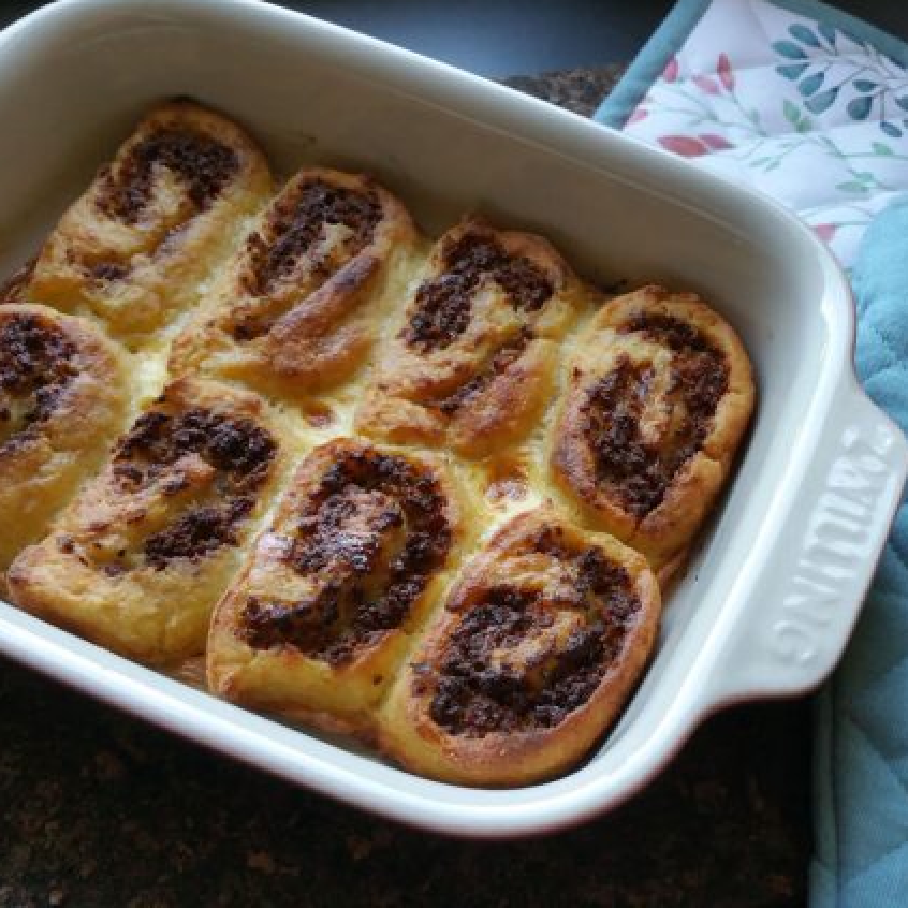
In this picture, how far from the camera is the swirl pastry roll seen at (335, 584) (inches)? 24.6 in
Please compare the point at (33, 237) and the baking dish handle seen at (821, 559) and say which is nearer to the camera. The baking dish handle seen at (821, 559)
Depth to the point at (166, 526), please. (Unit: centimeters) 64.3 cm
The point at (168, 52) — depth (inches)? 28.0 in
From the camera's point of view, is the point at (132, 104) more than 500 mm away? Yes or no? Yes
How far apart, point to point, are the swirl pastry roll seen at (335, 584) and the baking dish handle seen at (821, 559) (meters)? 0.148 m
